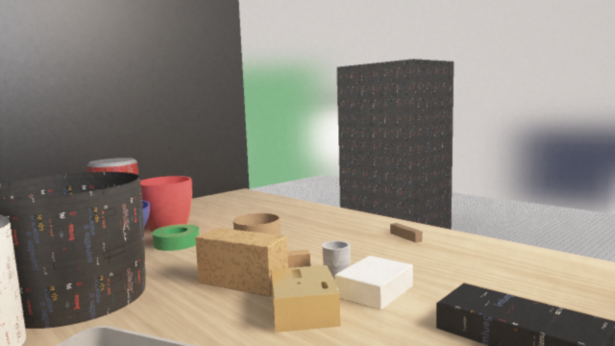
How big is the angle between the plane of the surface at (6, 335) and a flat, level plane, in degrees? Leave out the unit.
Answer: 90
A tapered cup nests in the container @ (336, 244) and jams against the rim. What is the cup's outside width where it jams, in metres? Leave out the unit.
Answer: 0.026
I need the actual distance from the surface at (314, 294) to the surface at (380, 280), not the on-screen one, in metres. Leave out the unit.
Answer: 0.076
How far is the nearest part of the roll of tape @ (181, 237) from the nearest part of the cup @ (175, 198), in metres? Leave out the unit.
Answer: 0.017
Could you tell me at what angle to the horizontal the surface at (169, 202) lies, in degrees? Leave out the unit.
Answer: 85
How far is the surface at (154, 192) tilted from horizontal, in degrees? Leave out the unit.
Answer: 88
